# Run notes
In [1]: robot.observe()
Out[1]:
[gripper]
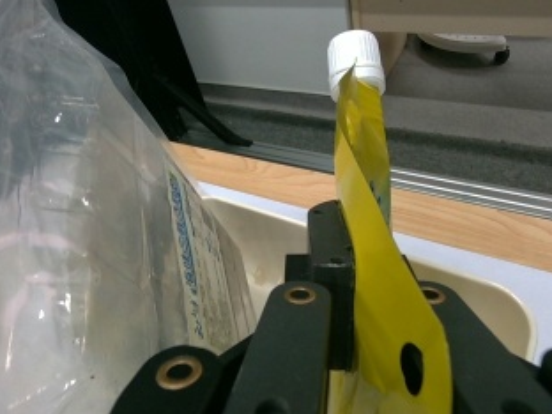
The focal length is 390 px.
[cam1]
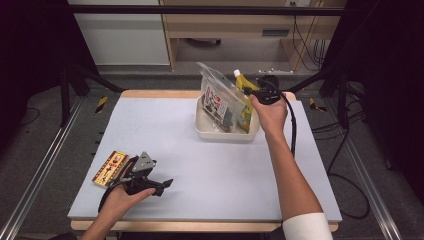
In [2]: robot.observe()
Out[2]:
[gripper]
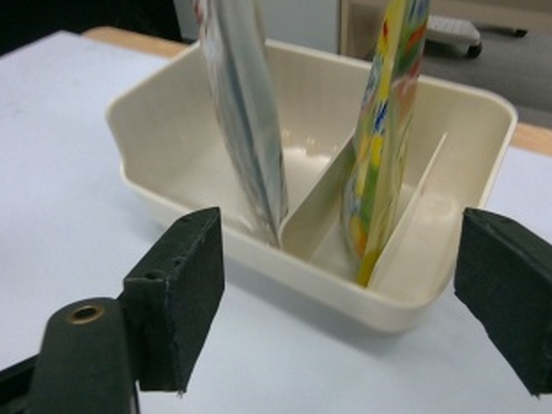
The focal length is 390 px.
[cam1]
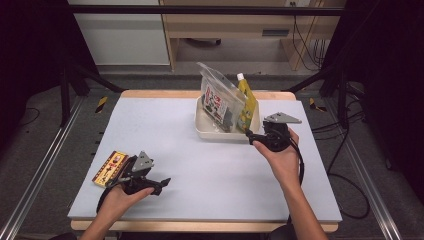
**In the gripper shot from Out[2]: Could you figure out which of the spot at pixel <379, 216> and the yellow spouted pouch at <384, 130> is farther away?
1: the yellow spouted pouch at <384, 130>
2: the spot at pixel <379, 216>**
2

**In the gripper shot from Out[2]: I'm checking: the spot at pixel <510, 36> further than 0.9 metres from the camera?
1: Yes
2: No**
1

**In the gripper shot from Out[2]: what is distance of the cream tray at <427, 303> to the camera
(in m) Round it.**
0.2 metres

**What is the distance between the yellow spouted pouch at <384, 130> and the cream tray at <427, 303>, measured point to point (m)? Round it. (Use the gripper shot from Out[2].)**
0.1 metres

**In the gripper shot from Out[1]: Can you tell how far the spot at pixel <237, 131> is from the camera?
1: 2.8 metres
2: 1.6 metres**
2

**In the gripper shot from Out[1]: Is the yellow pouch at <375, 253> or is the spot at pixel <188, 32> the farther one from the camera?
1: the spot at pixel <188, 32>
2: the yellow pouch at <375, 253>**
1

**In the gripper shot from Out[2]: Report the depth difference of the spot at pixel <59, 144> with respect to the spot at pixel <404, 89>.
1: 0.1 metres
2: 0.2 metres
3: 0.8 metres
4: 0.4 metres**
2

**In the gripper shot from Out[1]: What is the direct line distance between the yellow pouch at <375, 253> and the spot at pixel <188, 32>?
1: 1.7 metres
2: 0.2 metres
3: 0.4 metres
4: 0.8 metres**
1

